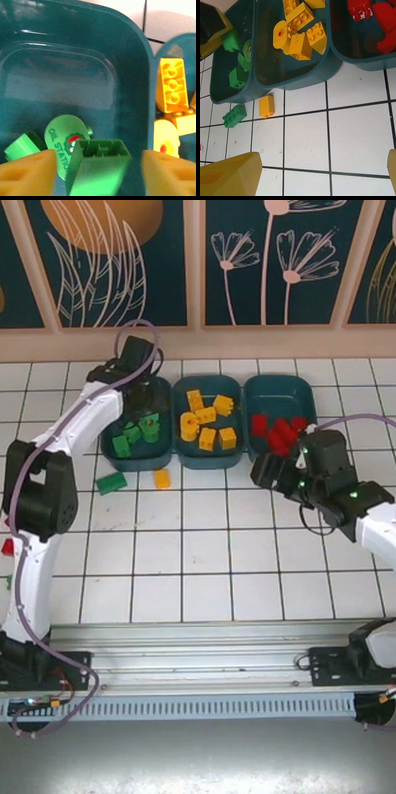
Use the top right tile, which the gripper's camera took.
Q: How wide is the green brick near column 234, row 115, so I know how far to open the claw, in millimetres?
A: 36 mm.
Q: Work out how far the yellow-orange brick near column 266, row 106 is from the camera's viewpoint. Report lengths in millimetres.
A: 336 mm.
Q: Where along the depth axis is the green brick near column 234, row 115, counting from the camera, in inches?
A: 15.1 in.
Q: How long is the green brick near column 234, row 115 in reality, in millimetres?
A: 66 mm.
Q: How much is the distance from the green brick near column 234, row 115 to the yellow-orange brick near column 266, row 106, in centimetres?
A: 10.8 cm.
